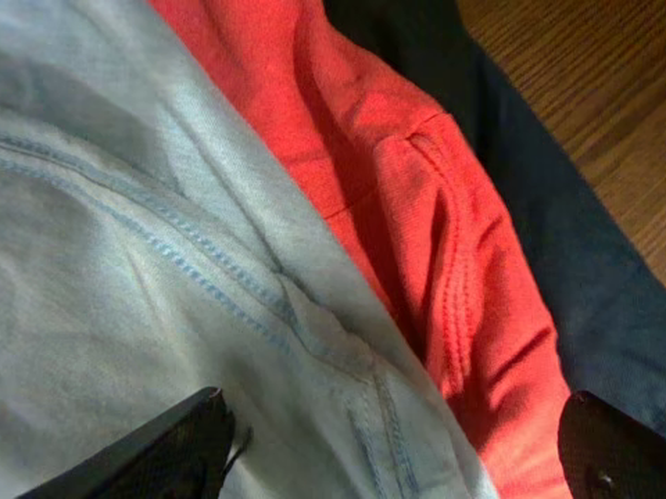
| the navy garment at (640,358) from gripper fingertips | 8.6 centimeters |
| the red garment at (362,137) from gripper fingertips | 7.8 centimeters |
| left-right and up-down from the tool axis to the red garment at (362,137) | left by 1.0 centimeters / up by 4.6 centimeters |
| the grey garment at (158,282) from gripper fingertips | 7.1 centimeters |
